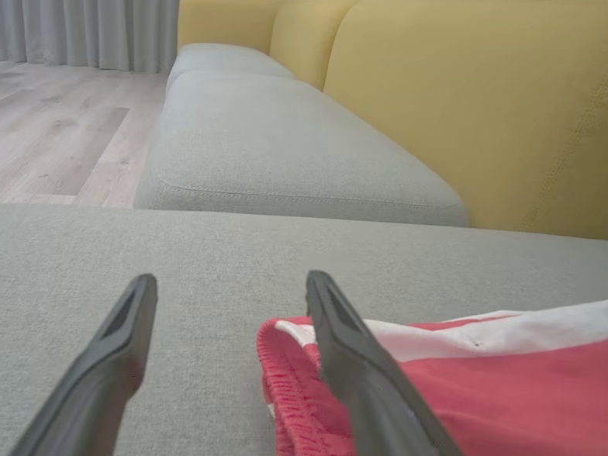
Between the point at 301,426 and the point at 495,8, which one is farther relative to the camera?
the point at 495,8

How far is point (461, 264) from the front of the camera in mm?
391

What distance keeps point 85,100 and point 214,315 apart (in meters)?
2.44

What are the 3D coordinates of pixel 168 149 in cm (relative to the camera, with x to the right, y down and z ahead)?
(-23.6, -14.0, 64.5)

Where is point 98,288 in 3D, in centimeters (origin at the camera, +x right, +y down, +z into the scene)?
(-15.1, 4.4, 25.5)

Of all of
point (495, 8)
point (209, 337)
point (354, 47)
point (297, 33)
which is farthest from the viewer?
point (297, 33)

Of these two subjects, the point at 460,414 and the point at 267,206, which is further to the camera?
the point at 267,206

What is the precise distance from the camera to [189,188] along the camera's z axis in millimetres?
551

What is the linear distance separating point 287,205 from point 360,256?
23.8 centimetres

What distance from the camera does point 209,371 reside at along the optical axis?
0.21m

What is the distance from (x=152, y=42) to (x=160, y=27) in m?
0.14

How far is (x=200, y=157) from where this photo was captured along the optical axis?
610mm

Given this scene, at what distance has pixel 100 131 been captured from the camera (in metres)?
1.69

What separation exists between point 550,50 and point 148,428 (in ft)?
2.48

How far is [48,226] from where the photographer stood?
1.070ft

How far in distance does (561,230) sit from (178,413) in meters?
0.69

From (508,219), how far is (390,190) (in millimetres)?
209

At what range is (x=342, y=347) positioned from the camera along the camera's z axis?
8.1cm

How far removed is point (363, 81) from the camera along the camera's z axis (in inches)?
48.82

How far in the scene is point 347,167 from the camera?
674 mm

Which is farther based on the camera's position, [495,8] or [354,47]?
[354,47]

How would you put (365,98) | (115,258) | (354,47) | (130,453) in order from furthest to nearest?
(354,47)
(365,98)
(115,258)
(130,453)

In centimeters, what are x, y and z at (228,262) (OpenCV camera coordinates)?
(-6.4, 2.9, 31.9)
